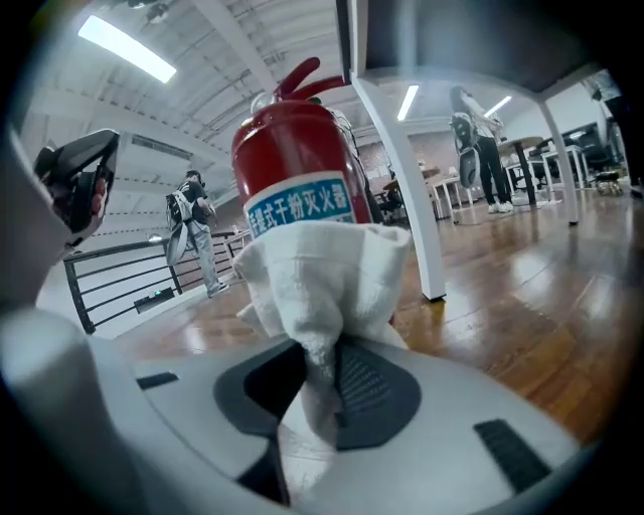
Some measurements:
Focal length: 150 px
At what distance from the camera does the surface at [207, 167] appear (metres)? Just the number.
3.21

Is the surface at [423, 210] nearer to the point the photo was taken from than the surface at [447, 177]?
yes

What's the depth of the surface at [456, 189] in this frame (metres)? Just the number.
3.64

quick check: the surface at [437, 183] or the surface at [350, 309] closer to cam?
surface at [350, 309]

